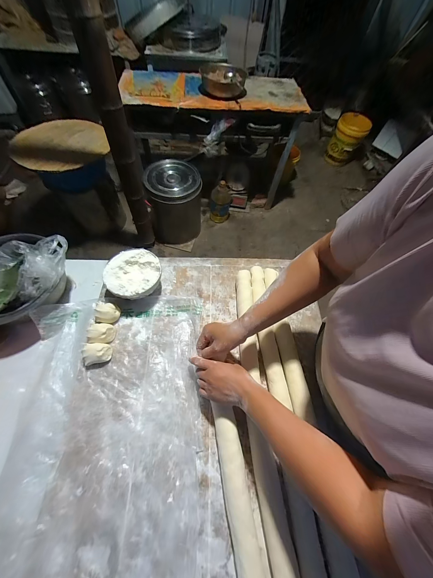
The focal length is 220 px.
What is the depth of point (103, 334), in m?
0.512
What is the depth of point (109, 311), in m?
0.536
